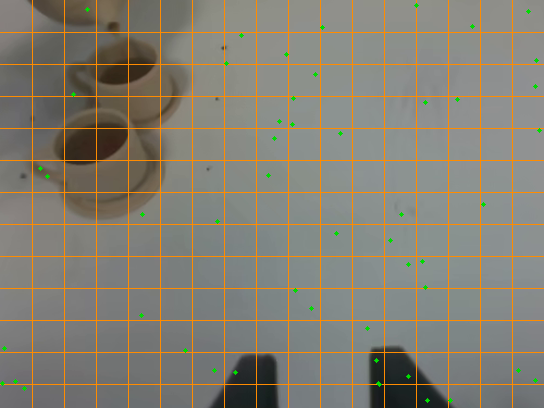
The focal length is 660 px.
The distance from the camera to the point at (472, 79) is 498 millimeters.
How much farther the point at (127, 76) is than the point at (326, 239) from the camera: 77 millimeters.
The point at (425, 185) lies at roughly 443 millimeters from the camera.
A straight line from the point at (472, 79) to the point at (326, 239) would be 181 millimeters long.
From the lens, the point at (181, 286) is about 413 millimeters away.
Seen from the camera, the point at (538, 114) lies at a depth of 472 millimeters.
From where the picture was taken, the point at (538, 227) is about 415 millimeters away.
